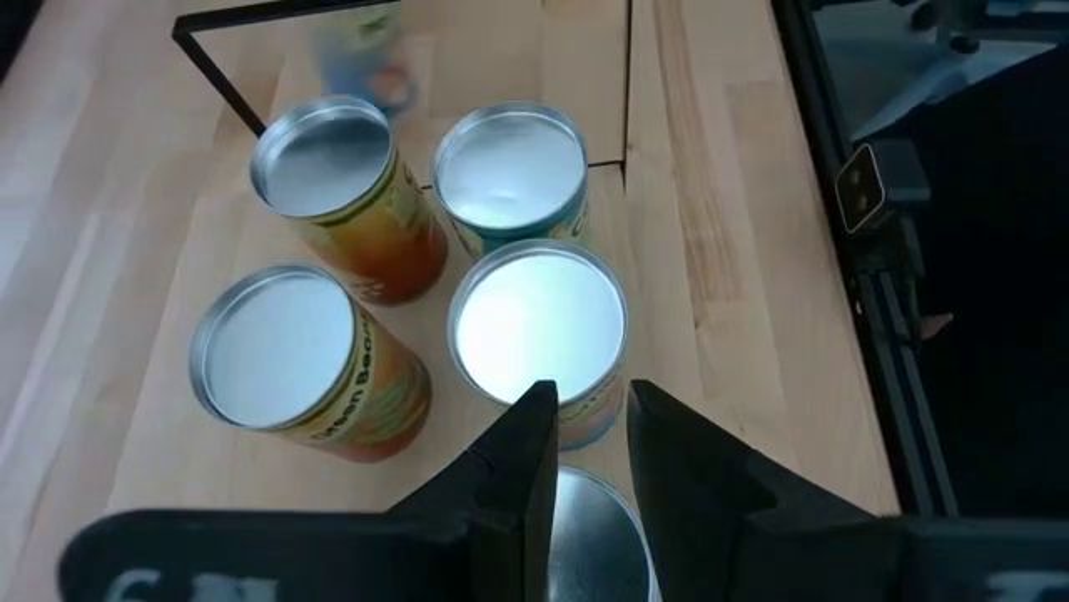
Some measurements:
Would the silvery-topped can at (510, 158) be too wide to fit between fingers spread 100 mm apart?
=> no
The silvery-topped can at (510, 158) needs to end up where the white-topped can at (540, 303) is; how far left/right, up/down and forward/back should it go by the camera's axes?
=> right 13 mm, down 64 mm, back 29 mm
